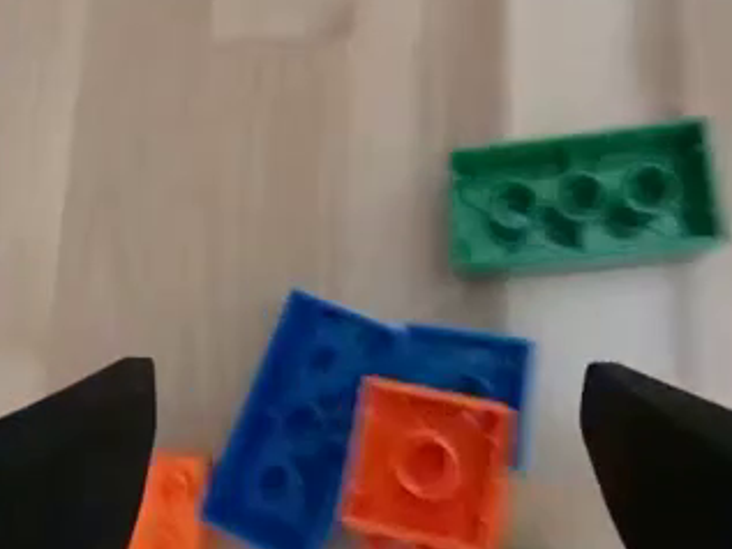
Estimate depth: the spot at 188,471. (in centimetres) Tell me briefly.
Looks like 19.7 centimetres.

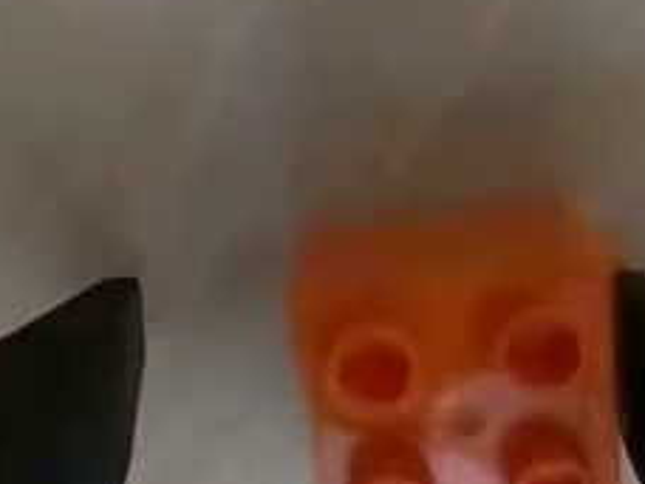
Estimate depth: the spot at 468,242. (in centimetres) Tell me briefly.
Looks like 9.4 centimetres.

